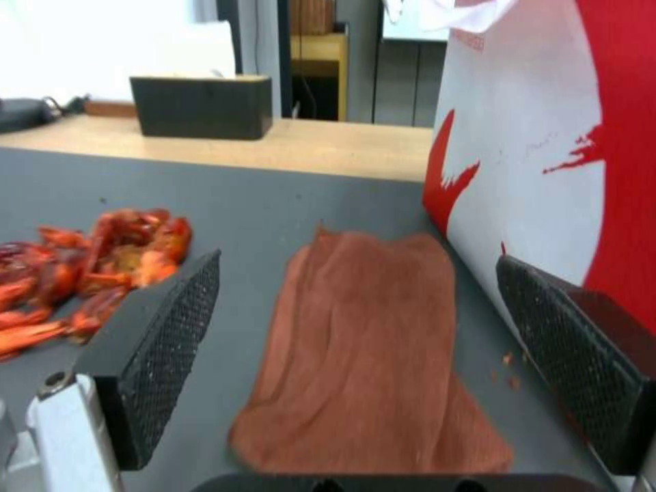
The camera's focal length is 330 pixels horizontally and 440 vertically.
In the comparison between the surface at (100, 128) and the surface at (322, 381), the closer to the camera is the surface at (322, 381).
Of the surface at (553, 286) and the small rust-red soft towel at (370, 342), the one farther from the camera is the small rust-red soft towel at (370, 342).
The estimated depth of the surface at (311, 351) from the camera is 21 cm.
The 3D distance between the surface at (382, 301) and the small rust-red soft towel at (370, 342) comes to 3 cm.
